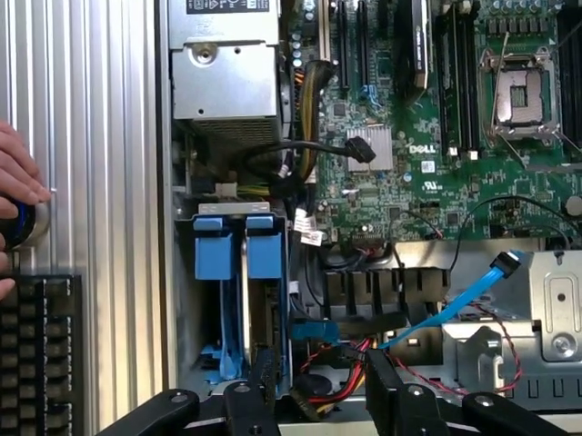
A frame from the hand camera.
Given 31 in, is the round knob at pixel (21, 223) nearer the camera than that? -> yes
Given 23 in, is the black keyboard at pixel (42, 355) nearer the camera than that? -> yes
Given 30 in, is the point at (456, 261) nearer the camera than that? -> yes
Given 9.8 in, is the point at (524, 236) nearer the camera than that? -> no
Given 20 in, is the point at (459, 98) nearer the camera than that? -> yes
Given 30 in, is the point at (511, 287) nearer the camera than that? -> yes
